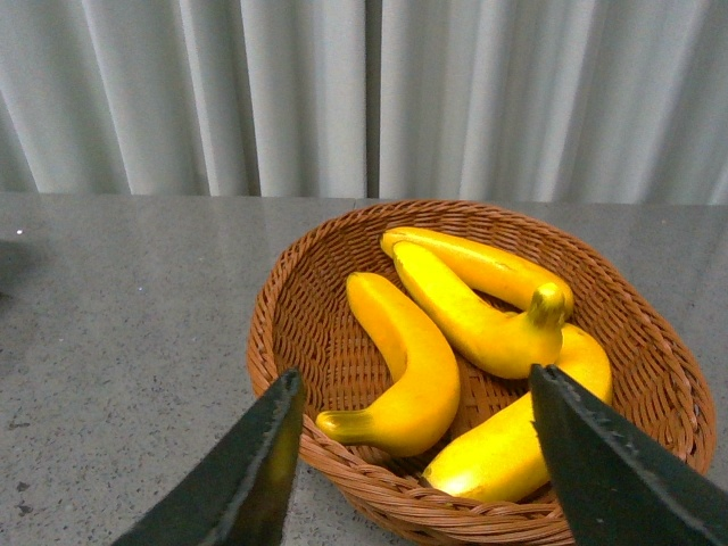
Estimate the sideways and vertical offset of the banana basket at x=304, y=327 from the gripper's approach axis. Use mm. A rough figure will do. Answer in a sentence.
To center the banana basket at x=304, y=327 on the tool axis, the gripper moves 53 mm left and 129 mm down.
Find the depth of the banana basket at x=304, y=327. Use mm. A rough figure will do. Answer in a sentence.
The distance between the lens and the banana basket at x=304, y=327 is 335 mm.
